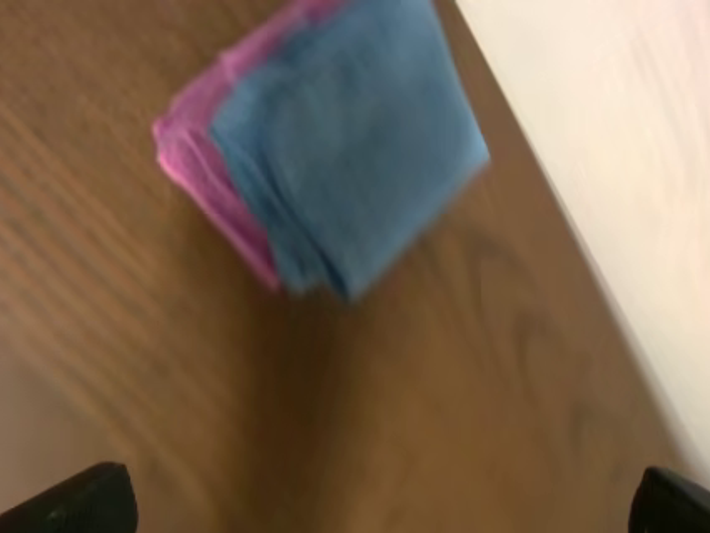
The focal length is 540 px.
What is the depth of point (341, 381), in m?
0.349
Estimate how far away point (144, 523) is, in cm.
28.4
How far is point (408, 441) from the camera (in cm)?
38.4
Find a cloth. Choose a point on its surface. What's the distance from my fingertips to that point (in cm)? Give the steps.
Where the fingertips would meet: pixel (373, 494), depth ≈ 9.5 cm
Cloth: pixel (346, 134), depth ≈ 26.8 cm
Ahead = object depth − fingertip depth = 26.8 − 9.5 = 17.3 cm
Right of the fingertips ≈ -1.5 cm
Down from the fingertips ≈ -11.6 cm
Straight-line distance = √(ahead² + right² + down²) = √(17.3² + (-1.5)² + (-11.6)²) = 20.9 cm
